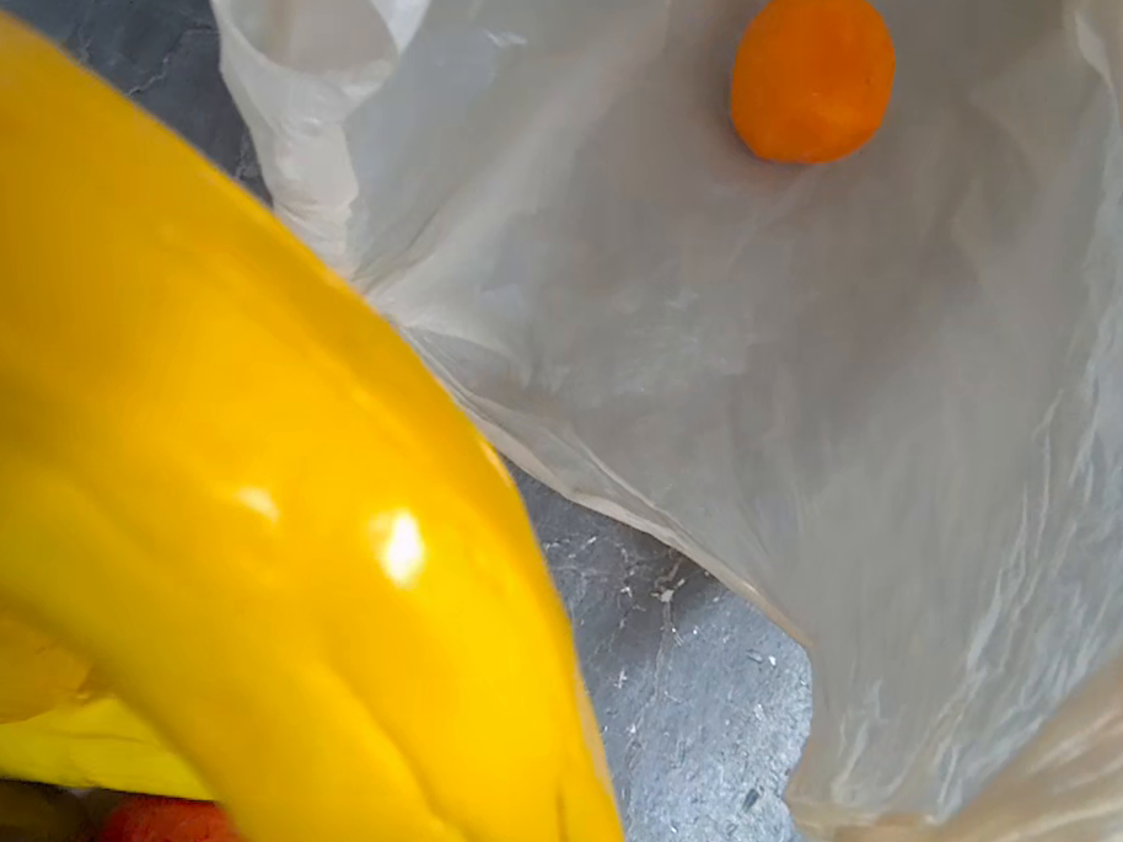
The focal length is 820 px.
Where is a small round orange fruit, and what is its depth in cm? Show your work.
Pixel: (815, 54)
Edge pixels: (736, 55), (891, 86)
Apparent span = √((891 − 736)² + (86 − 55)²) = 158 px
Physical span ≈ 5.7 cm
Distance from the camera = focal length × physical span / apparent span = 820 × 5.7 / 158 = 29.6 cm
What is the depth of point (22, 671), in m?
0.208
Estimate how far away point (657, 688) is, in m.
0.305
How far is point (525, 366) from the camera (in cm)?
30.8
